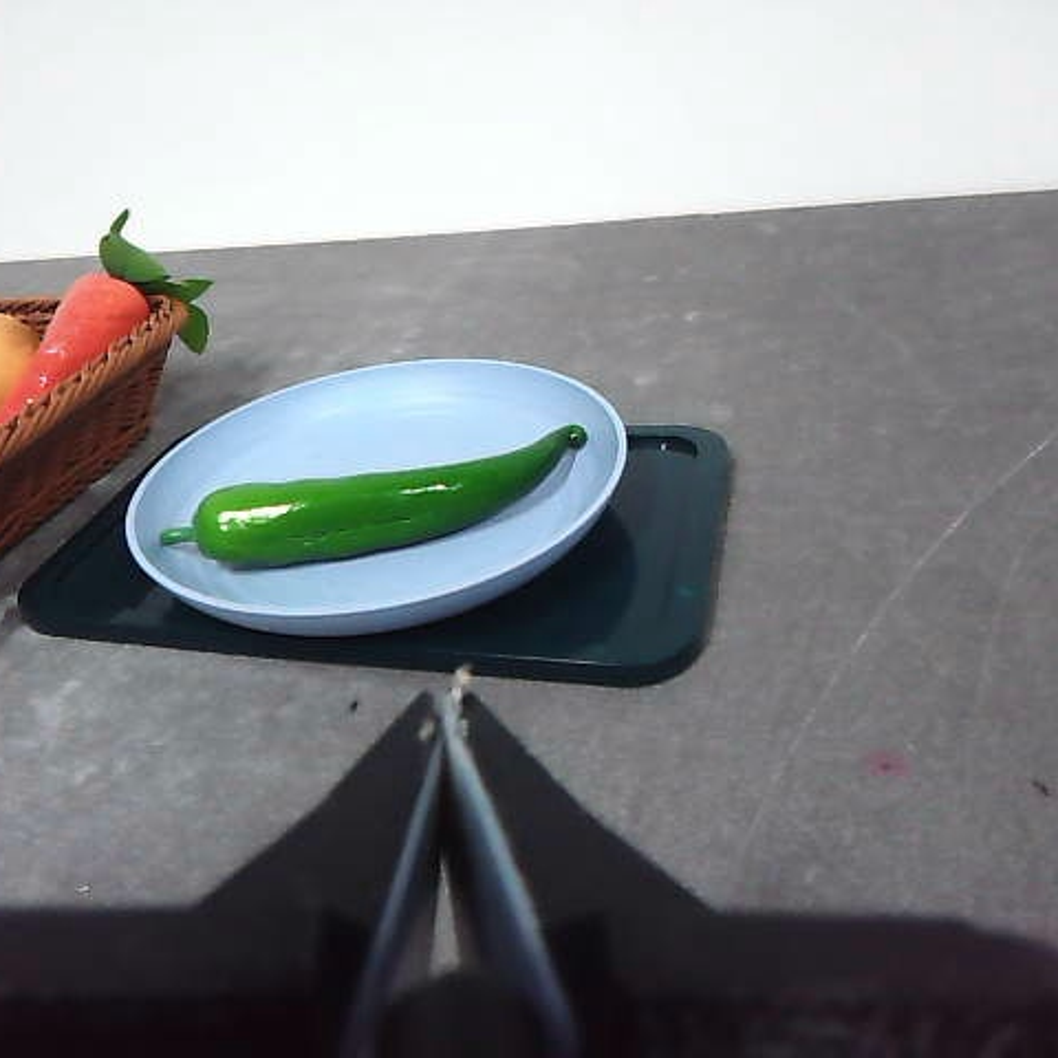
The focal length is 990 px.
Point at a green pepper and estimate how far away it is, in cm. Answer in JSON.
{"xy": [267, 523], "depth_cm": 36.9}
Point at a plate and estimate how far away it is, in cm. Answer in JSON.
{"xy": [415, 413], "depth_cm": 46.7}
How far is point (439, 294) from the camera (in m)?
0.653
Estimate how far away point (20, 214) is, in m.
0.850
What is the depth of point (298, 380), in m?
0.562
